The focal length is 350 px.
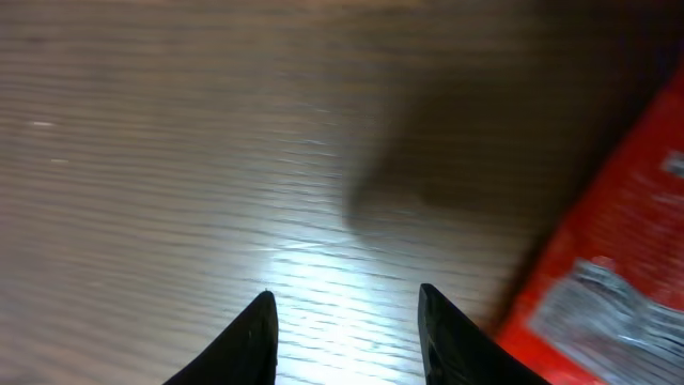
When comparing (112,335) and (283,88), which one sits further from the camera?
(112,335)

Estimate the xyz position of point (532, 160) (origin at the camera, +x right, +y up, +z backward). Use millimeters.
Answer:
(67, 10, -118)

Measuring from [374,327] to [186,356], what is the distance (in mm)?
88

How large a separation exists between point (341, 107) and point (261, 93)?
0.032 metres

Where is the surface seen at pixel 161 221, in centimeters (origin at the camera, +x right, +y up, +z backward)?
(-7.6, -1.3, -14.9)

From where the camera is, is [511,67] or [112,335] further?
[112,335]

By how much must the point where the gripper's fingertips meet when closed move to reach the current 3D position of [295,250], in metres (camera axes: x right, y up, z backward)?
(-0.017, 0.011, -0.044)

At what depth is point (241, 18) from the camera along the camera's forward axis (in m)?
0.130

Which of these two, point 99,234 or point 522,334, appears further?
point 99,234

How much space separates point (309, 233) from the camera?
0.137m

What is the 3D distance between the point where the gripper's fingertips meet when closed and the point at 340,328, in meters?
0.050

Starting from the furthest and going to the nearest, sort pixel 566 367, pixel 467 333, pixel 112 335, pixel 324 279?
pixel 112 335, pixel 324 279, pixel 566 367, pixel 467 333

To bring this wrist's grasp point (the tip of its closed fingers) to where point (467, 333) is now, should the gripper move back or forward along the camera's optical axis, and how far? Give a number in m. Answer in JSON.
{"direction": "back", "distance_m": 0.028}

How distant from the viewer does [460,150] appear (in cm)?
12.2

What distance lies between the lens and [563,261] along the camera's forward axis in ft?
0.368

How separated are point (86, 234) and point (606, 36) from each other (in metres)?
0.218

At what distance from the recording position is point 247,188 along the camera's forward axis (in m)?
0.139

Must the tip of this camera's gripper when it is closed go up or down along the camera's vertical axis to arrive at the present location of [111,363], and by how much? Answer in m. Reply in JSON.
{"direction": "down", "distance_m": 0.048}

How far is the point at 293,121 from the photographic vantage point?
132 millimetres

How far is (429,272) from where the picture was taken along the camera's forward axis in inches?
5.12

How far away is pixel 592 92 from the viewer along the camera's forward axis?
4.42 inches

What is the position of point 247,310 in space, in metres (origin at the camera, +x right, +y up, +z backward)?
(-0.021, -0.028, -0.081)

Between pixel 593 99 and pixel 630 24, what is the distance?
0.96 inches

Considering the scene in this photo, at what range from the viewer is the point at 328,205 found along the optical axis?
13.4 cm

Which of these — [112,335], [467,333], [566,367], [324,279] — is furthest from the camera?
[112,335]

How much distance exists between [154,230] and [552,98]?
0.533ft

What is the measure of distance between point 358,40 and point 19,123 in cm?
15.6
